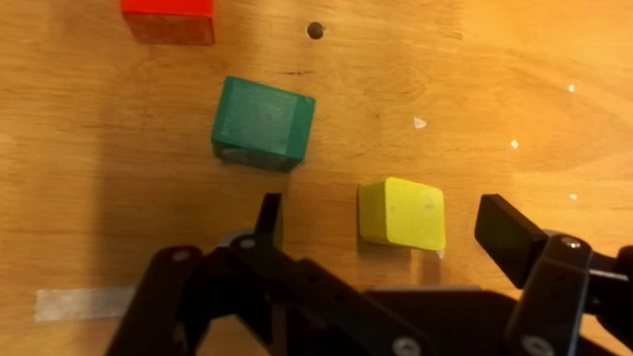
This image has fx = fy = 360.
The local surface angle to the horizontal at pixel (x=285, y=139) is 4 deg.
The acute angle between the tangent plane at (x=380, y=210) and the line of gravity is 8 deg.
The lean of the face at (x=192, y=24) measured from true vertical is 0 deg.
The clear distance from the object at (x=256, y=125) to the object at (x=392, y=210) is 3.8 cm.
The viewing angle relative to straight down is 14 deg.
